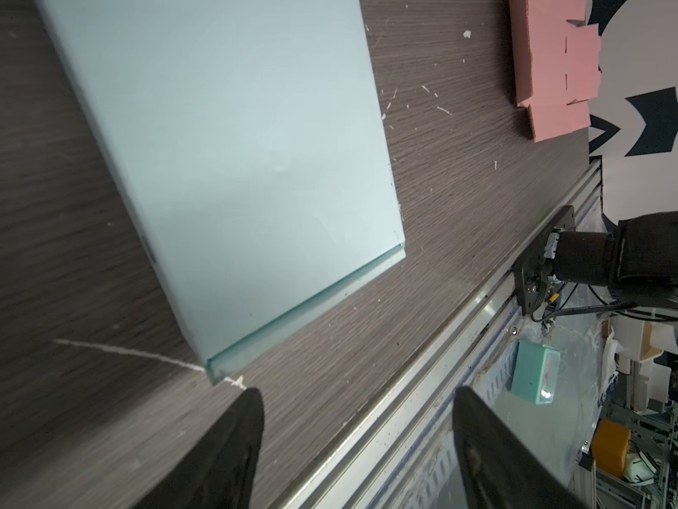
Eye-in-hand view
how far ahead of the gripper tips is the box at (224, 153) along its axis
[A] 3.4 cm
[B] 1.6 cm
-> A
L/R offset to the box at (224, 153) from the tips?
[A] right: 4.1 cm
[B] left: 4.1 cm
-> B
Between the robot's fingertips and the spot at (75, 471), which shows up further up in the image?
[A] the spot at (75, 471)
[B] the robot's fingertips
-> B
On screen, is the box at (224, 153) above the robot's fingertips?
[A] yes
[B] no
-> A
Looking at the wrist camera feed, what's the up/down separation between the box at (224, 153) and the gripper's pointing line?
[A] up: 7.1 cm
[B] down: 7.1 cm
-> A
